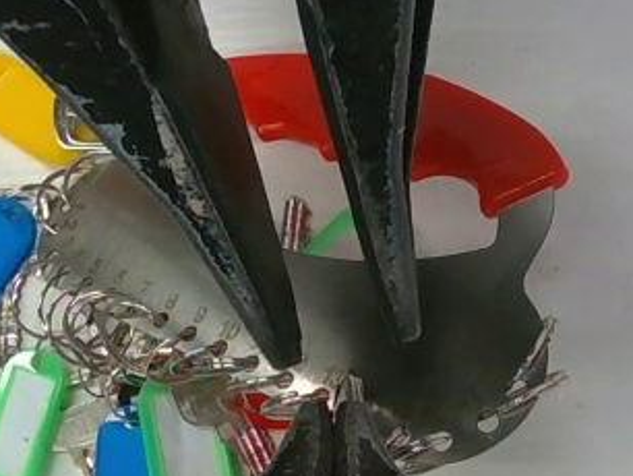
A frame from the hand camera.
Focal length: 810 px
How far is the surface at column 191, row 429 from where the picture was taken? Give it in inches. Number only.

8.3

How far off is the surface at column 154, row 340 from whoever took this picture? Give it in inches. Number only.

7.8

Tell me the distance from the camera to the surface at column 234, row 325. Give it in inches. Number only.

7.4

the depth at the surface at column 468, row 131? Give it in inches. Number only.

7.3

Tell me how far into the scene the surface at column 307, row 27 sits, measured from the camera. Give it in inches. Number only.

4.3

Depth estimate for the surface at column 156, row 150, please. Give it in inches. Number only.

4.7

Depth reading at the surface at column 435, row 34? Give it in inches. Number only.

9.3

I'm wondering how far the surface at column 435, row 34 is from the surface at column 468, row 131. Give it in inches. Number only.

2.4

